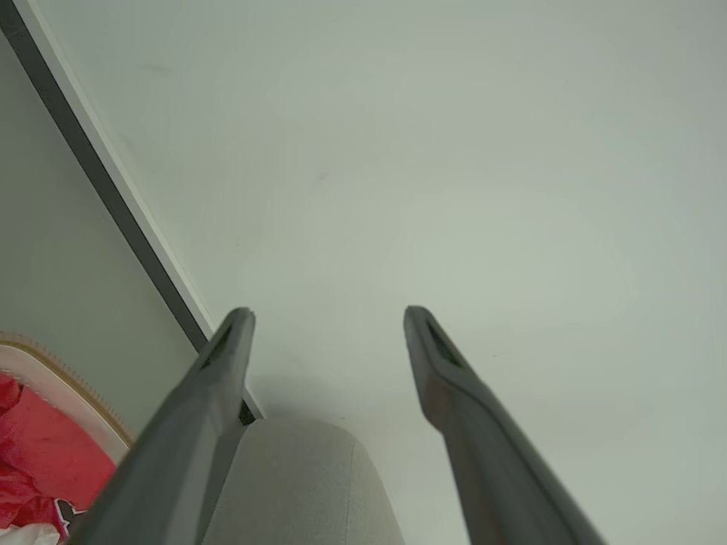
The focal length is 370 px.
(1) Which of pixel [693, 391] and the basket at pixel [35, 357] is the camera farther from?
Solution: Pixel [693, 391]
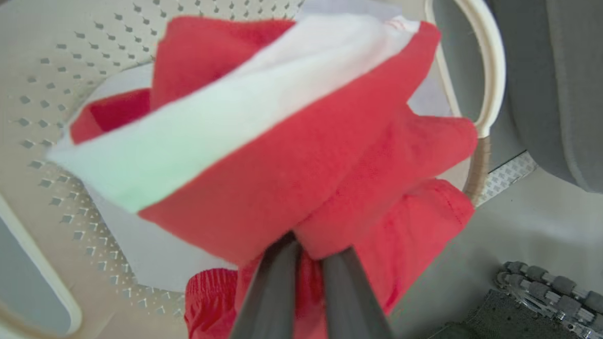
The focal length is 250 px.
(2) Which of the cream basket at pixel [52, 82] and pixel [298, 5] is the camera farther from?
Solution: Pixel [298, 5]
